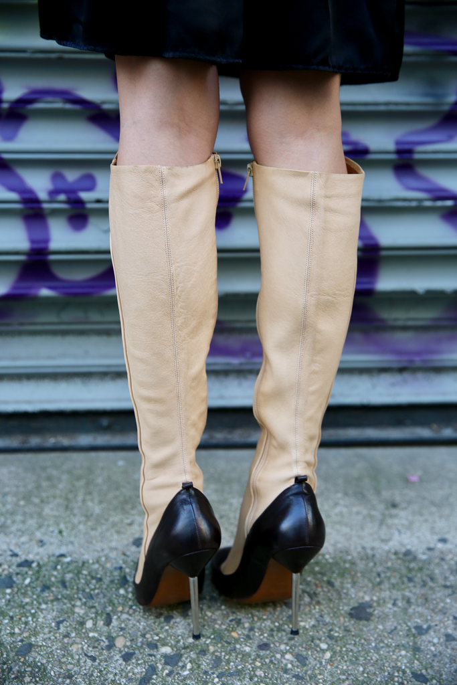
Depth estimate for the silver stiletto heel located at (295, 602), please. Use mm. Approximately 853 millimeters
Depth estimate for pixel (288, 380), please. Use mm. Approximately 818 millimeters
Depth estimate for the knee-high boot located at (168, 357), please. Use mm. Approximately 787 millimeters
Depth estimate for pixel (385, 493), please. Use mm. Approximately 1185 millimeters
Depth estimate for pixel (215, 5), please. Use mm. Approximately 690 millimeters
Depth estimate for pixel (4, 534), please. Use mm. Approximately 1045 millimeters
